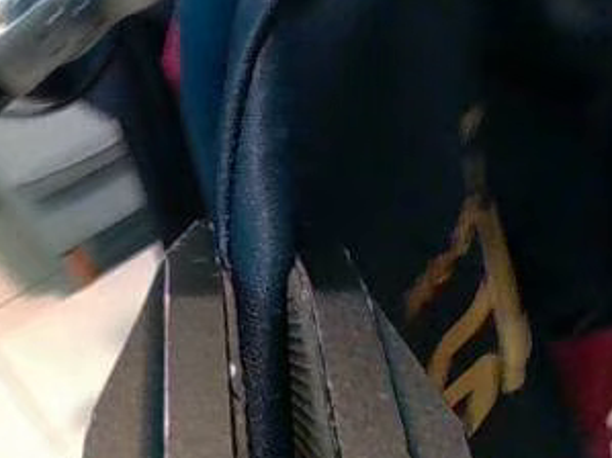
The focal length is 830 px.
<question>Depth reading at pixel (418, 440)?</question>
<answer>7.6 cm</answer>
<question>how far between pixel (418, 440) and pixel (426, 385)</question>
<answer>0.6 cm</answer>
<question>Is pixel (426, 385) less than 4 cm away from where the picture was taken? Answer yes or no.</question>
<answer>no</answer>
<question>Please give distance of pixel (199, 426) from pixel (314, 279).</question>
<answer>2.2 cm</answer>
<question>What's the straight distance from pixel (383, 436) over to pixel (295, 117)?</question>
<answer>4.0 cm</answer>
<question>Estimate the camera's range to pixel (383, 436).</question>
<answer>7.4 cm</answer>
